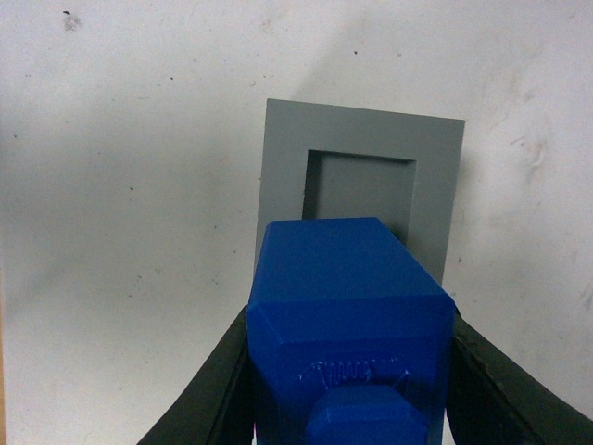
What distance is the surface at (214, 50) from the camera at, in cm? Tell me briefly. Maybe 22.5 centimetres.
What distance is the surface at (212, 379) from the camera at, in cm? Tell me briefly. Maybe 7.1 centimetres.
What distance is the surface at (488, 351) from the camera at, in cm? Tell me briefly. Maybe 7.7 centimetres.
